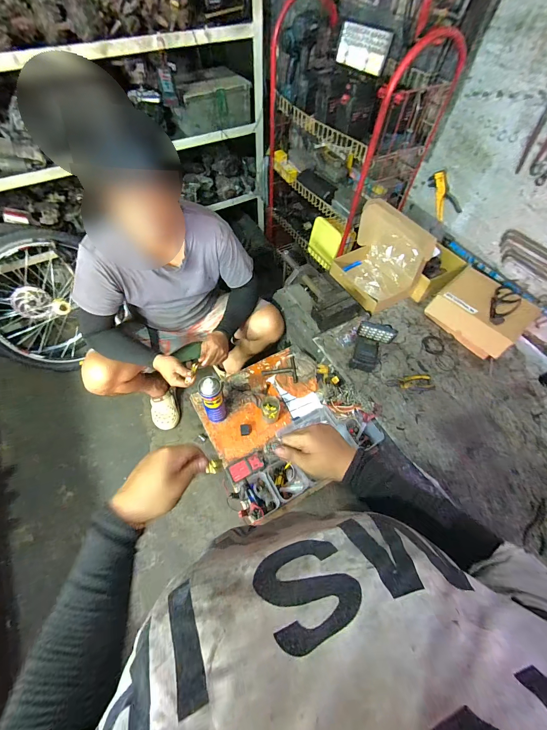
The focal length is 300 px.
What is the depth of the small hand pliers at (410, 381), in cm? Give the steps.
Opposite edges: (387, 382), (432, 381)
Physical size across the line of sight ≈ 14.9 cm
Apparent size = sqrt((432 - 387)^2 + (382 - 381)^2) = 45 px
Depth = focal length * physical size / apparent size = 300 * 14.9 / 45 = 99.3 cm
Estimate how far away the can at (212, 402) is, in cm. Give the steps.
Opposite edges: (207, 375), (216, 423)
Physical size across the line of sight ≈ 14.6 cm
Apparent size = sqrt((216 - 207)^2 + (423 - 375)^2) = 49 px
Depth = focal length * physical size / apparent size = 300 * 14.6 / 49 = 89.4 cm
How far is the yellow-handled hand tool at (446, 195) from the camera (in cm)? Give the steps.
Opposite edges: (440, 170), (458, 214)
Physical size across the line of sight ≈ 17.8 cm
Apparent size = sqrt((458 - 440)^2 + (214 - 170)^2) = 48 px
Depth = focal length * physical size / apparent size = 300 * 17.8 / 48 = 111.2 cm
